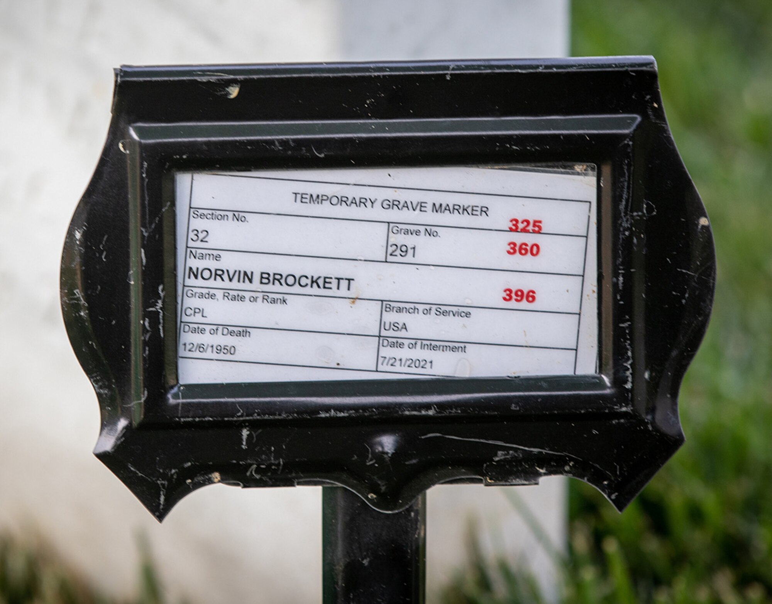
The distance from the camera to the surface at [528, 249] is 26.0 centimeters.
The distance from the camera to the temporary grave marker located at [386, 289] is 25.9 centimeters.
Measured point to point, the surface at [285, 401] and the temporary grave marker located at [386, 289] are 3.4 centimeters apart.
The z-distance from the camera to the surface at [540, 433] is 26.0 centimeters.
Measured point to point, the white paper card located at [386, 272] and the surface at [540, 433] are 5.0 centimeters apart.
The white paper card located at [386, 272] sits 25.9 centimeters from the camera.
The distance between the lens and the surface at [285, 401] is 25.7 centimeters.
